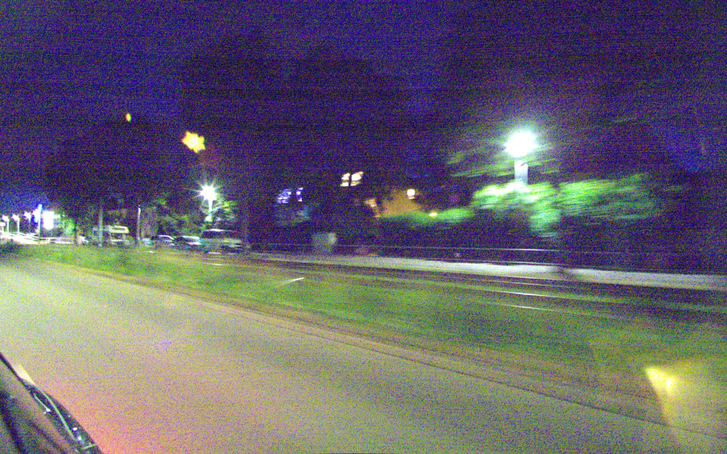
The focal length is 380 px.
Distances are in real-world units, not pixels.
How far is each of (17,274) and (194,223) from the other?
32.9 m

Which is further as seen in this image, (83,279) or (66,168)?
(66,168)

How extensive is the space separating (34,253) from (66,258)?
20.6 feet

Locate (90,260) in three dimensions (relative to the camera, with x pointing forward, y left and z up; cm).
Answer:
(1650, 1169, -146)

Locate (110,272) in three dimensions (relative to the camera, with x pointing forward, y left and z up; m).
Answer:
(13.53, 8.87, -1.63)

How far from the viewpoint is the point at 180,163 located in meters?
47.0

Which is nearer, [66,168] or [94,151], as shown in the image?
[94,151]

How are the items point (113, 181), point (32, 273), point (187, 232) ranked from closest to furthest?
point (32, 273) < point (113, 181) < point (187, 232)

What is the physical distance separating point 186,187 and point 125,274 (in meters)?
38.8

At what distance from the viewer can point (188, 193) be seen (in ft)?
157

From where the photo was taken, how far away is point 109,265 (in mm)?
14220

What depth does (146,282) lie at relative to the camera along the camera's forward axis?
1089cm

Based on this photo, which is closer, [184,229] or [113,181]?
[113,181]

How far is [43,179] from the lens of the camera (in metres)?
50.7

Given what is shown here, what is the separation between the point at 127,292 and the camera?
393 inches

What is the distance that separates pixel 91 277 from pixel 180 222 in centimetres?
3486

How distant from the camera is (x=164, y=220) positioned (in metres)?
47.0

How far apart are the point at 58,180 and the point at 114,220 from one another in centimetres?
1516

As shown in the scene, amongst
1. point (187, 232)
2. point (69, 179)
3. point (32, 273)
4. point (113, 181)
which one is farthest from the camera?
point (69, 179)

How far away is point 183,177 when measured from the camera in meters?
47.6

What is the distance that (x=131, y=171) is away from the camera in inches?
1425

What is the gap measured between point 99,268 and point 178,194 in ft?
117

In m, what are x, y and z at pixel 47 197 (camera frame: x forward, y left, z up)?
(51.17, 42.05, 3.76)
